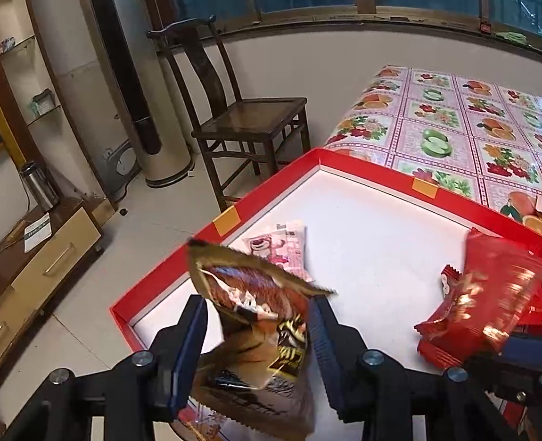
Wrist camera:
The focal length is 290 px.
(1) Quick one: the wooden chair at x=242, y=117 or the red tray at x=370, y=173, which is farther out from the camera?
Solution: wooden chair
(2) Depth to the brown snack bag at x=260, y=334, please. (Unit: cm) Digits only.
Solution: 10.8
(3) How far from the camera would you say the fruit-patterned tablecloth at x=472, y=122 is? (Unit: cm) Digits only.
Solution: 40.3
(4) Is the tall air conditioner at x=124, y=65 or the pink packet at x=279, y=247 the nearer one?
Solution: pink packet
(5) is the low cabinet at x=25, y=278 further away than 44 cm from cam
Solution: yes
